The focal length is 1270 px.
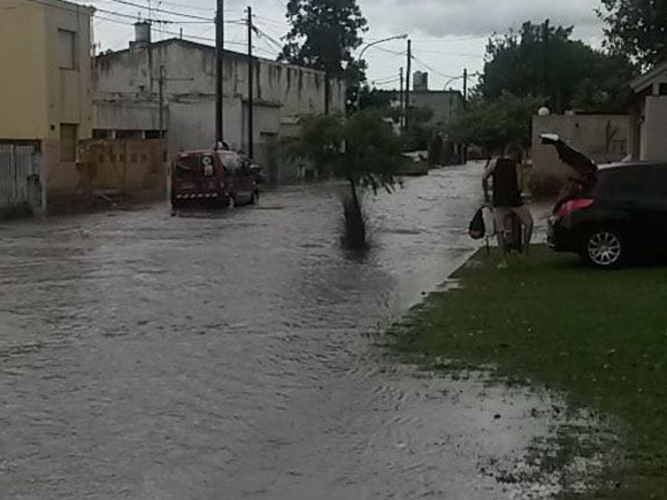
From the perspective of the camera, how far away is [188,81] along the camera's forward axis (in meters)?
73.5

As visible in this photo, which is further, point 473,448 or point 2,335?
point 2,335

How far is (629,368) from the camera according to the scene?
9.91 meters

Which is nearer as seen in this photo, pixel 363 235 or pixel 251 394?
pixel 251 394

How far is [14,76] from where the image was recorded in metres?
42.7

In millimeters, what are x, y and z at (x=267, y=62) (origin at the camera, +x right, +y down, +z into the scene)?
(-4055, -11498, 77731)

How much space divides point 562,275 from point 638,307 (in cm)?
355

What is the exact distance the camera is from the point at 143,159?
48.7 metres

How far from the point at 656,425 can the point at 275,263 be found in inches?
486

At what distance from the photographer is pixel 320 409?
30.0ft

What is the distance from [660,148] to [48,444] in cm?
1746

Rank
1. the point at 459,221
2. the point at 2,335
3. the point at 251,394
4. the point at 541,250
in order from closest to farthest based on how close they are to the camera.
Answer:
the point at 251,394
the point at 2,335
the point at 541,250
the point at 459,221

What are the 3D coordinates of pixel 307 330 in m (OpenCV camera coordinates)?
(-0.26, 0.82, 12.93)

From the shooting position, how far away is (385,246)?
23393 mm

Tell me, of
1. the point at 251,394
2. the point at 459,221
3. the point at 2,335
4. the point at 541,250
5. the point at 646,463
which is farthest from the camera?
the point at 459,221

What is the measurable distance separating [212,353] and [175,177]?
1032 inches

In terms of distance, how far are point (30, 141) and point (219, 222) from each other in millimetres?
14313

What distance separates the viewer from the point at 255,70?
7493 centimetres

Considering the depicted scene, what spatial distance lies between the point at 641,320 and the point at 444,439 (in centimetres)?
478

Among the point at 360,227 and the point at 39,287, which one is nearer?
the point at 39,287

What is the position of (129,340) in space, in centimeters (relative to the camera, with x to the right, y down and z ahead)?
(-197, 88, 1228)

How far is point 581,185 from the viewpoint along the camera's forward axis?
17.5 m

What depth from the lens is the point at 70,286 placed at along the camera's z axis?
1684cm
